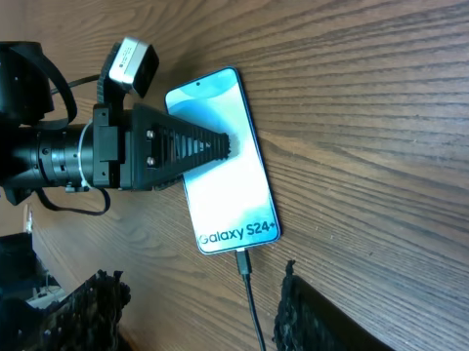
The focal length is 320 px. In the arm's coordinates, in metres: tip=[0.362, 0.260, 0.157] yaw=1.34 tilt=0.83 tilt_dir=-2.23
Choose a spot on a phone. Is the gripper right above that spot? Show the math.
Phone: pixel (227, 185)
Where the gripper would land: (380, 205)
Gap right in the image ~ -0.124 m
Gap up in the image ~ 0.001 m
Image right, in the arm's axes = (cos(yaw), sin(yaw)) = (cos(1.34), sin(1.34)) = (0.229, 0.973)
Image up, in the arm's axes = (-sin(yaw), cos(yaw)) = (-0.973, 0.229)
Move = gap right * image right + gap up * image up = -0.124 * (0.229, 0.973) + 0.001 * (-0.973, 0.229) = (-0.029, -0.120) m
New position = tip + move = (0.362, 0.260) + (-0.029, -0.120) = (0.333, 0.140) m
Distance to move = sqrt((-0.029)**2 + (-0.120)**2) = 0.123 m
Lined up (within 0.02 m)? 0.123 >= 0.02, so no
